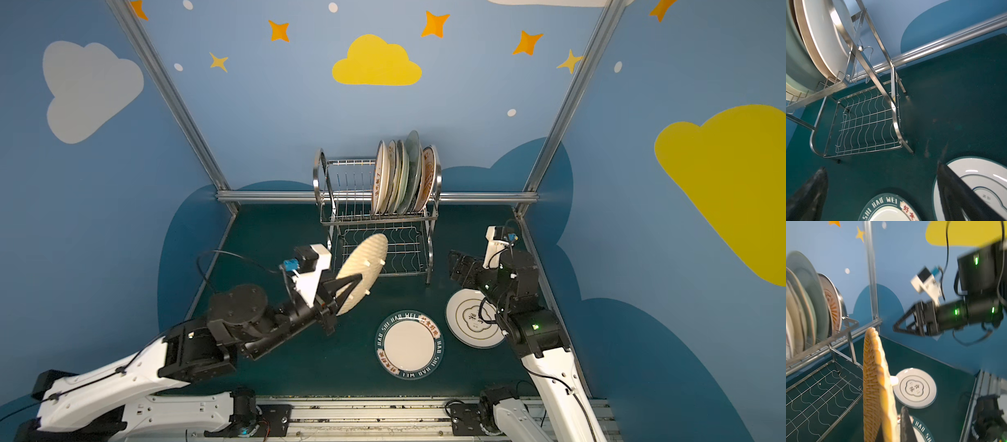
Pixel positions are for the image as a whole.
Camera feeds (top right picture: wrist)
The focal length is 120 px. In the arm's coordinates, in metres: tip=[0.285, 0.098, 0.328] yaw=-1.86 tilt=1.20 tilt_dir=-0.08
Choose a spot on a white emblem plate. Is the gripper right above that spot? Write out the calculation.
White emblem plate: pixel (998, 191)
Where the gripper would land: (934, 195)
Gap right in the image ≈ 0.130 m
Gap up in the image ≈ 0.003 m
Image right, in the arm's axes = (cos(yaw), sin(yaw)) = (cos(-1.86), sin(-1.86)) = (-0.285, -0.958)
Image up, in the arm's axes = (-sin(yaw), cos(yaw)) = (0.958, -0.285)
Move = gap right · image right + gap up · image up = 0.130 · (-0.285, -0.958) + 0.003 · (0.958, -0.285) = (-0.034, -0.125) m
Target = tip + move = (0.285, 0.098) + (-0.034, -0.125) = (0.251, -0.027) m
Distance to move = √((-0.034)² + (-0.125)²) = 0.130 m
Lined up (within 0.02 m)? 0.130 ≥ 0.02, so no
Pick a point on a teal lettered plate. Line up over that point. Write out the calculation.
Teal lettered plate: pixel (888, 208)
Where the gripper would land: (934, 195)
Gap right in the image ≈ -0.129 m
Gap up in the image ≈ -0.022 m
Image right, in the arm's axes = (cos(yaw), sin(yaw)) = (cos(-1.86), sin(-1.86)) = (-0.285, -0.958)
Image up, in the arm's axes = (-sin(yaw), cos(yaw)) = (0.958, -0.285)
Move = gap right · image right + gap up · image up = -0.129 · (-0.285, -0.958) + (-0.022) · (0.958, -0.285) = (0.016, 0.130) m
Target = tip + move = (0.285, 0.098) + (0.016, 0.130) = (0.301, 0.228) m
Distance to move = √(0.016² + 0.130²) = 0.131 m
Lined up before moving (within 0.02 m)? 0.131 ≥ 0.02, so no
